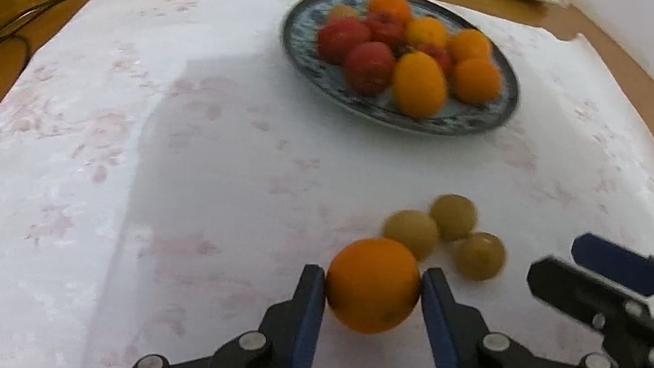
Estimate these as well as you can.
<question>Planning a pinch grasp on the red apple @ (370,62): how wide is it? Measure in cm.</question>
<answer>3 centimetres</answer>
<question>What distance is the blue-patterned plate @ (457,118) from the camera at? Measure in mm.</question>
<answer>213 millimetres</answer>
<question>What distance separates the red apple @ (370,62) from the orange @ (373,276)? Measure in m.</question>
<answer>0.12 metres</answer>
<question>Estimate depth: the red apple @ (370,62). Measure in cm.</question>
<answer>19 centimetres</answer>
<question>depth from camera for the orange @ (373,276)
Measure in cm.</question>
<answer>11 centimetres</answer>
